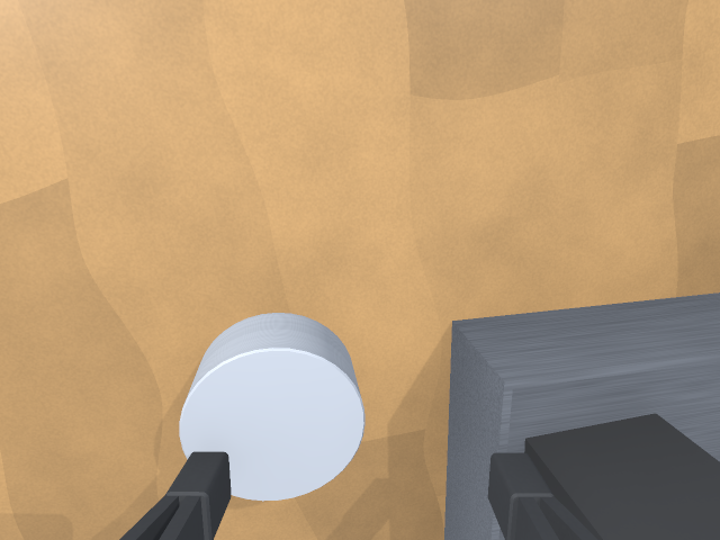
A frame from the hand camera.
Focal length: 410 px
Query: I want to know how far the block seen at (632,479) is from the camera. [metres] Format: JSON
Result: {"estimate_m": 0.127}
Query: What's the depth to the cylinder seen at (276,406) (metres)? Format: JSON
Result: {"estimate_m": 0.105}
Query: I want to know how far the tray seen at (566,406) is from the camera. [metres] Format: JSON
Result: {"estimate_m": 0.145}
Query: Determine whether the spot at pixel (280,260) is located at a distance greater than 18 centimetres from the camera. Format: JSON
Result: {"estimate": false}
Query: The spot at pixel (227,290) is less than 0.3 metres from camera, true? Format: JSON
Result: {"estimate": true}
